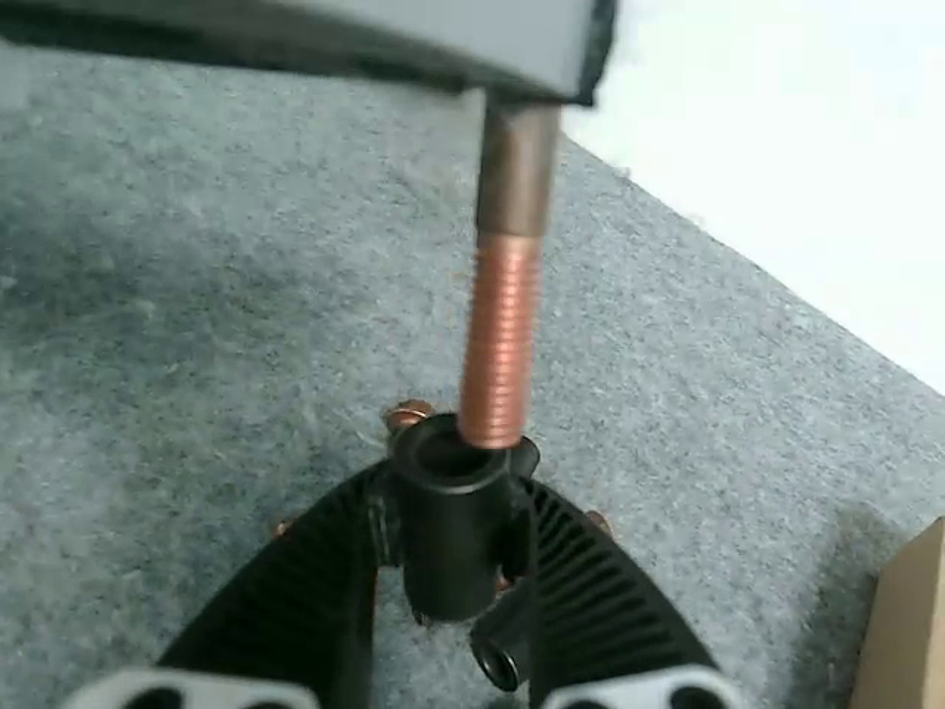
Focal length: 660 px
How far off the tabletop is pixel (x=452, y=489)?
Around 11.5 cm

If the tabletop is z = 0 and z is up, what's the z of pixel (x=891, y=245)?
Around 5.6 cm

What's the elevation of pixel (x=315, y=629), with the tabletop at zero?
Around 11.2 cm

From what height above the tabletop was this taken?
Around 19.7 cm

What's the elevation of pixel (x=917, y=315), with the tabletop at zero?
Around 3.0 cm

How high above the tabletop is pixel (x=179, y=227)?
Around 0.0 cm

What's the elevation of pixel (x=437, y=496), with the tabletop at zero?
Around 11.3 cm

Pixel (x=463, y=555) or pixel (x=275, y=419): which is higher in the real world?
Pixel (x=463, y=555)

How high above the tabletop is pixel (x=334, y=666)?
Around 11.5 cm

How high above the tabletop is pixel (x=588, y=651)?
Around 12.1 cm

